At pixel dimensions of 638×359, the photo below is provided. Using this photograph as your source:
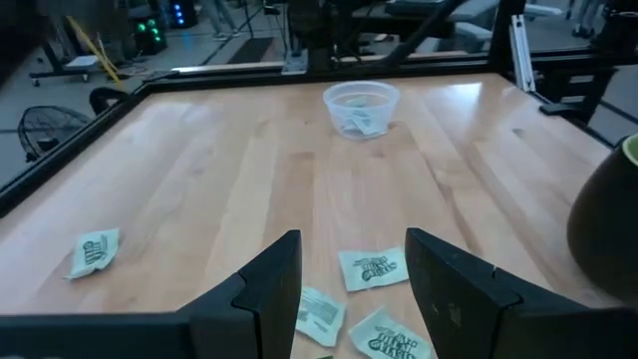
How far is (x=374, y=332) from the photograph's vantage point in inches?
9.06

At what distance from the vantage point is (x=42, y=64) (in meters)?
3.38

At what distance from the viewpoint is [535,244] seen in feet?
0.94

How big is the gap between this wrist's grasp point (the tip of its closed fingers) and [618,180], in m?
0.21

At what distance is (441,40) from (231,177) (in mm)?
756

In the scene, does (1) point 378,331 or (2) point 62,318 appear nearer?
(2) point 62,318

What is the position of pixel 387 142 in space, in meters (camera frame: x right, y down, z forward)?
(0.092, -0.057, 0.452)

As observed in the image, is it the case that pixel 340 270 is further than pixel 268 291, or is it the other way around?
pixel 340 270

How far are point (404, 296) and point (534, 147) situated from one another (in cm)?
29.9

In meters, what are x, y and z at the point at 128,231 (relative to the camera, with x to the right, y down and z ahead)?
(-0.203, 0.051, 0.336)

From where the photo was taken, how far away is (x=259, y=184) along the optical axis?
38.9 centimetres

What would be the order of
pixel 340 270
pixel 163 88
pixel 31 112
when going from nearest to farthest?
pixel 340 270 → pixel 163 88 → pixel 31 112

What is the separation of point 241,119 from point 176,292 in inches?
13.35

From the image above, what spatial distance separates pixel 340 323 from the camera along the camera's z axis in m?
0.24

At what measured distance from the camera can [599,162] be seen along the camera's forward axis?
380mm

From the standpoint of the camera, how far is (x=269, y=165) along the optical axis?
423 mm

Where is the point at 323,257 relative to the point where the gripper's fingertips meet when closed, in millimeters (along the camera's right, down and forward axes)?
(-9, 49, 183)

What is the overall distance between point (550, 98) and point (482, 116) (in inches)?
11.93

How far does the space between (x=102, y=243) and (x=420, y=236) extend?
0.33m

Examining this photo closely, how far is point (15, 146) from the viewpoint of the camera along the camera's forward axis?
83.67 inches

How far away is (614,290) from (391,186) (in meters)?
0.20

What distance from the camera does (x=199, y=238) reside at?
321mm

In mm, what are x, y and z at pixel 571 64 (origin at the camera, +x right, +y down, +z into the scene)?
(502, -238, 641)

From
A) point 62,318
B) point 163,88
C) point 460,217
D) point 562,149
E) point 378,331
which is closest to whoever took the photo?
point 62,318

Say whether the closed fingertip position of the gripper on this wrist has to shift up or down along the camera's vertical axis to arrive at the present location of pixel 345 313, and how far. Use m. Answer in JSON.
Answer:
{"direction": "down", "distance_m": 0.081}

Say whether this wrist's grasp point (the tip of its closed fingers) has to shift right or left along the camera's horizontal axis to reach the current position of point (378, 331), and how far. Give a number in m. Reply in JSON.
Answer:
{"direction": "right", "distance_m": 0.030}
